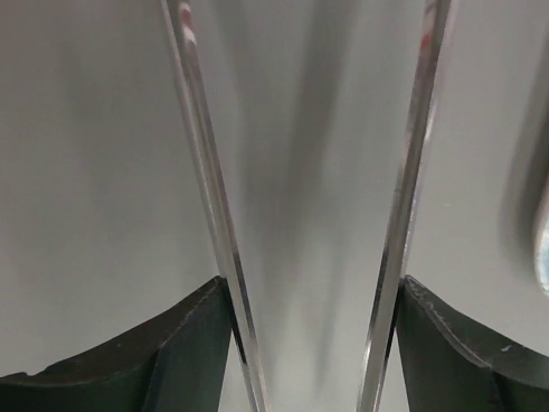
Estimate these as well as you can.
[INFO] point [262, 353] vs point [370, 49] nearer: point [370, 49]
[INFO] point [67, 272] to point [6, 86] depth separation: 26 millimetres
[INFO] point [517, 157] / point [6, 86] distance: 187 millimetres
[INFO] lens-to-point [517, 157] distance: 172 millimetres
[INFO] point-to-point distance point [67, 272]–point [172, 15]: 103 millimetres
